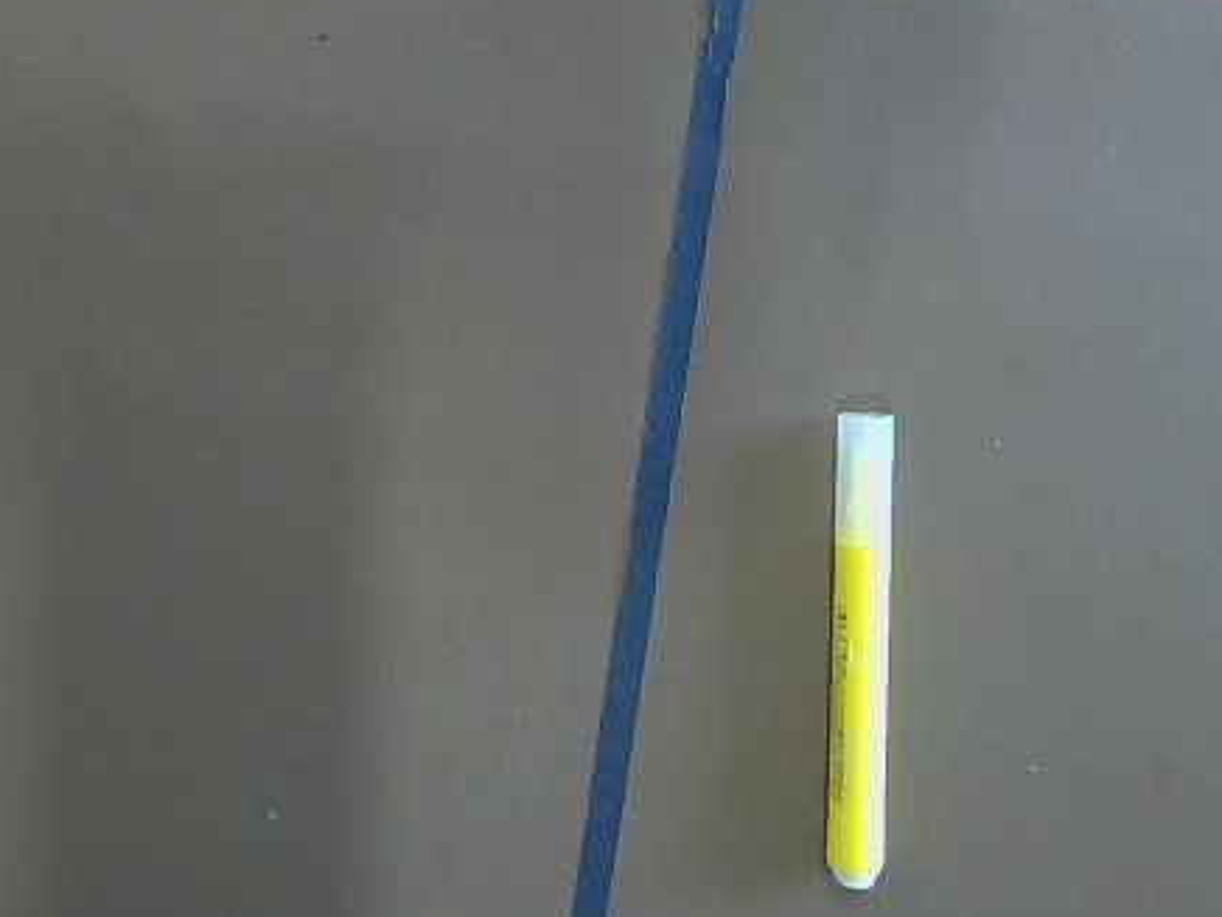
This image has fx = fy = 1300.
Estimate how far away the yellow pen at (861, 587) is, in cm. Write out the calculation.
True span ≈ 13.4 cm
Edges: (854, 887), (866, 413)
Span in the image = sqrt((866 - 854)^2 + (887 - 413)^2) = 474 px
Depth = focal length * true span / span in the image = 1300 * 13.4 / 474 = 36.8 cm
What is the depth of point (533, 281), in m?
0.365
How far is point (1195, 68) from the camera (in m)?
0.370
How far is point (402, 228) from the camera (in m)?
0.364
